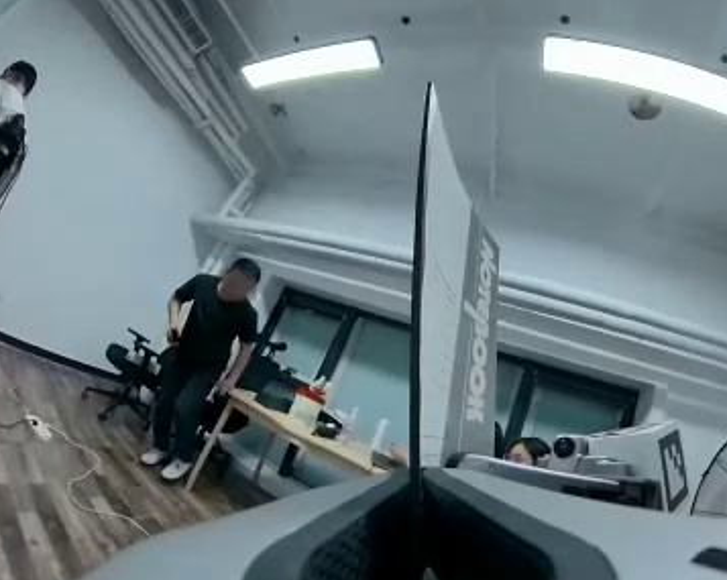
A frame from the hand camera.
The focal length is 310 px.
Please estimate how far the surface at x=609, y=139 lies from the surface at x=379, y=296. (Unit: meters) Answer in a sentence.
Going straight from the surface at x=609, y=139 to the surface at x=379, y=296 covers 2.25 meters.
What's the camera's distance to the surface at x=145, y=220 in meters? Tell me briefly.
The scene depth at the surface at x=145, y=220 is 2.81 meters.
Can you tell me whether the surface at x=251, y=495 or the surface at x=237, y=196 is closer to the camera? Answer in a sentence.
Comparing how far the surface at x=251, y=495 and the surface at x=237, y=196 are from the camera, the nearer is the surface at x=251, y=495.
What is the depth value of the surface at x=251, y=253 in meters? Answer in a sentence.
The estimated depth of the surface at x=251, y=253 from the camera is 3.37 meters.
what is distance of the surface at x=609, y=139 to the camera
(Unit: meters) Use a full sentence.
The distance between the camera and the surface at x=609, y=139 comes out to 1.76 meters.
